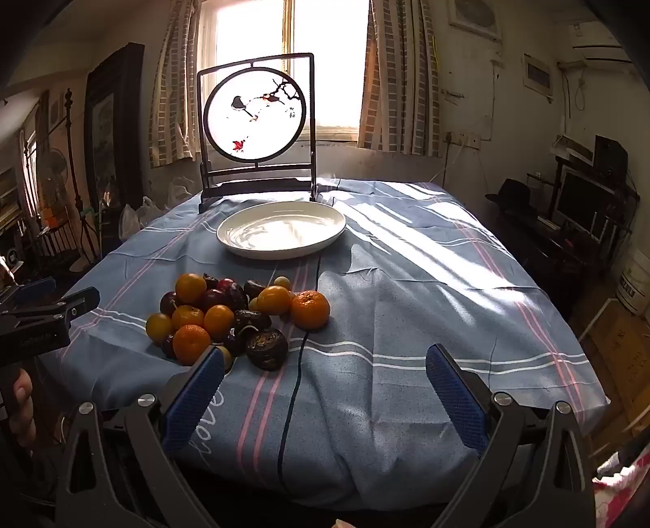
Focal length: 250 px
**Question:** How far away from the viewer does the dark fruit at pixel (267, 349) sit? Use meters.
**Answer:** 0.232 m

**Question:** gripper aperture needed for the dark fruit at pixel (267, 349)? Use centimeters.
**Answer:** 4.3 cm

